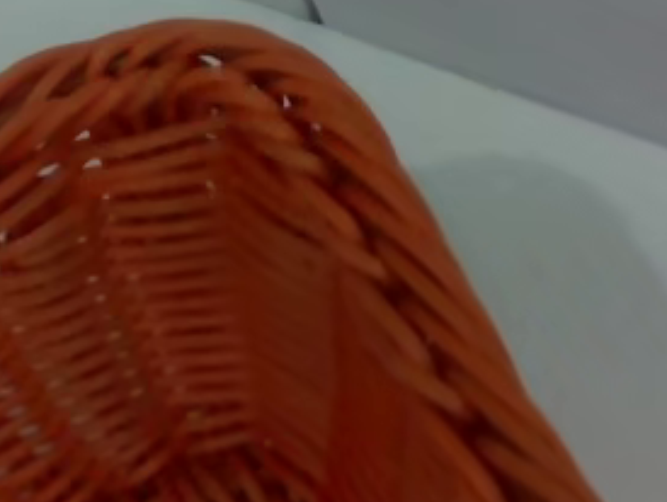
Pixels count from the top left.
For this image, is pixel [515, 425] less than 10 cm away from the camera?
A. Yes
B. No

B. No

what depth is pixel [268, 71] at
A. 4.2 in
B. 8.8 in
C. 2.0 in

B. 8.8 in

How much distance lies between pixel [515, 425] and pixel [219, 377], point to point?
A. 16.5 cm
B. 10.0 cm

B. 10.0 cm

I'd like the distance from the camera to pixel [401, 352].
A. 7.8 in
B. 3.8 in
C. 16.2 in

A. 7.8 in

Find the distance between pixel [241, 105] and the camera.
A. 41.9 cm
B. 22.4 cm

B. 22.4 cm

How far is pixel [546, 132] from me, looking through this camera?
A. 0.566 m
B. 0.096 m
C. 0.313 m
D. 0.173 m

C. 0.313 m

